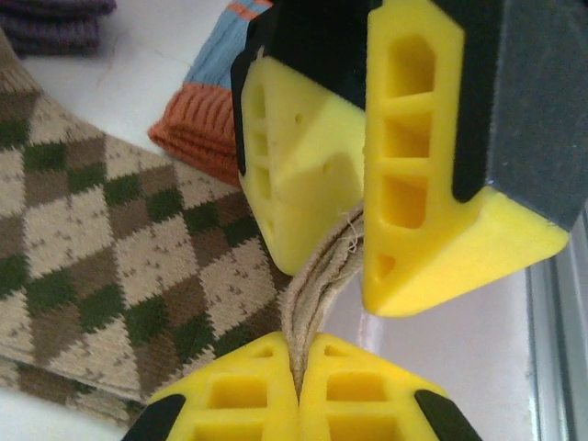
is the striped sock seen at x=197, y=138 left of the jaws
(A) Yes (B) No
(A)
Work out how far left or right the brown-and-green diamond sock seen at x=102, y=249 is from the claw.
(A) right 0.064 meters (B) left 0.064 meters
(B)
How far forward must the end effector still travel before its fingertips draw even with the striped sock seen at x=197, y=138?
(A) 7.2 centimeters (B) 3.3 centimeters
(A)
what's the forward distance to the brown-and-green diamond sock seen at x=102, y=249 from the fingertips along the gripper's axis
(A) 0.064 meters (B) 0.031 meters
(B)
